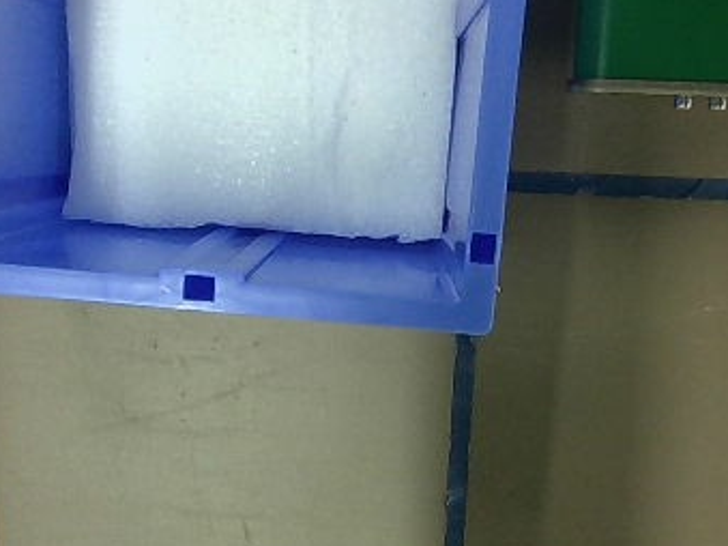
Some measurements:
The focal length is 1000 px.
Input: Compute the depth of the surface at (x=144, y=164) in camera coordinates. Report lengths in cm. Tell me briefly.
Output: Somewhere near 43.6 centimetres.
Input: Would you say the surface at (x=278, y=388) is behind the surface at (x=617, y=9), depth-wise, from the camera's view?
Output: yes
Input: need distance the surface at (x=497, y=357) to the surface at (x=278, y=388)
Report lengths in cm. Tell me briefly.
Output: Just about 10.8 centimetres.
